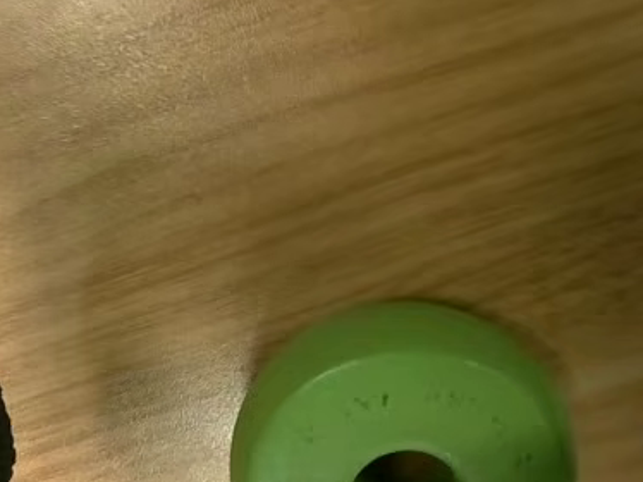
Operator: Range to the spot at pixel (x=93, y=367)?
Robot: approximately 11.8 cm
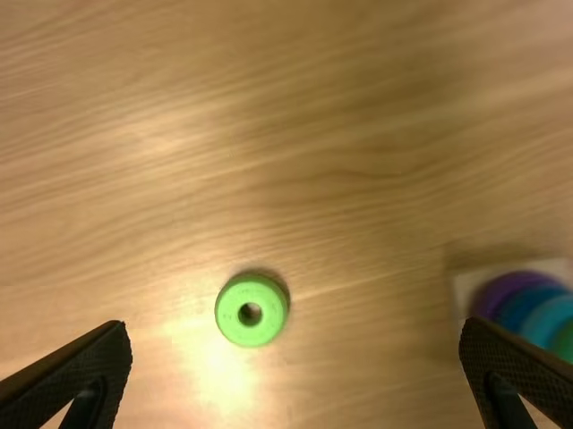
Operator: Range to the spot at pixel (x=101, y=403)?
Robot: approximately 6.8 cm
